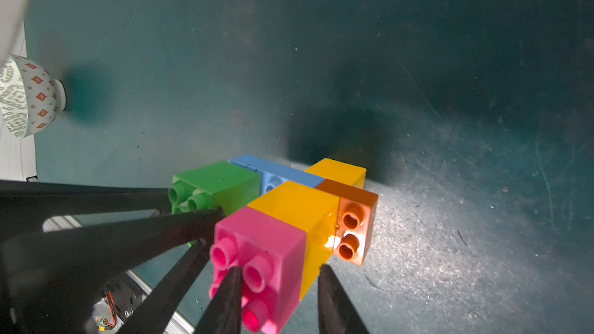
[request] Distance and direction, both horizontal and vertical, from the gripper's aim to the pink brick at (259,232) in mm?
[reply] 6 millimetres left; 15 millimetres up.
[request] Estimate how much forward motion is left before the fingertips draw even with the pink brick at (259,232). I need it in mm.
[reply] 9 millimetres.
